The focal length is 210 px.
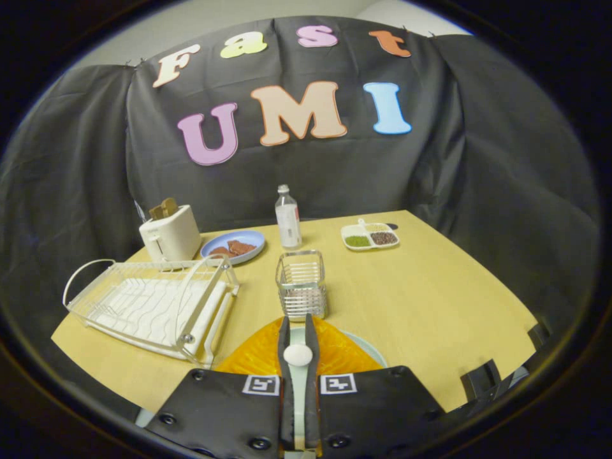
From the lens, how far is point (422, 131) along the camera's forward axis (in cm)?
71.6

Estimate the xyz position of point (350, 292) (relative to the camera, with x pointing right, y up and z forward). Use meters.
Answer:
(0.093, -0.149, 0.411)

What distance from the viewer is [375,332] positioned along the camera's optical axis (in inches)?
11.82

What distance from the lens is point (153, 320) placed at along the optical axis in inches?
12.95

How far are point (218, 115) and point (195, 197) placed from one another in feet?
1.480

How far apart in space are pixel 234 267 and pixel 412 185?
2.648ft

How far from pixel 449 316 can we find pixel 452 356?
9.8 centimetres

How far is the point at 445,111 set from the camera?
26.22 inches

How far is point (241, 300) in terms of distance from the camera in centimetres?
41.9

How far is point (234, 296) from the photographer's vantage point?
0.431m

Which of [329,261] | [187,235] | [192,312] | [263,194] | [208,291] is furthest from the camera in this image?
[263,194]

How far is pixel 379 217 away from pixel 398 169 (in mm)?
270

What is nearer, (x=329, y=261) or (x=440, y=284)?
(x=440, y=284)

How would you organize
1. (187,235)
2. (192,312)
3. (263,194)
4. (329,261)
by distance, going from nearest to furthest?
(192,312) → (329,261) → (187,235) → (263,194)

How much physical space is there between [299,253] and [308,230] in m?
0.322

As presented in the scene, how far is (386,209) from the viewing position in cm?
86.6

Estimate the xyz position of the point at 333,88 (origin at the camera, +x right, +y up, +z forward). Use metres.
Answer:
(0.124, 0.690, 0.684)

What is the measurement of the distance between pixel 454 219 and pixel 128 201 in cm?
173.3

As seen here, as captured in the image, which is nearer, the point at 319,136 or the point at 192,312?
the point at 192,312

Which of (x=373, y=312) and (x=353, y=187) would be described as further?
(x=353, y=187)

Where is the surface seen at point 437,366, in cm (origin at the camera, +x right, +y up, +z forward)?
(20.6, -23.5, 20.0)

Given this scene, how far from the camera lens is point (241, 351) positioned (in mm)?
86

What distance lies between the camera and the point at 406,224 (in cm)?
68.0
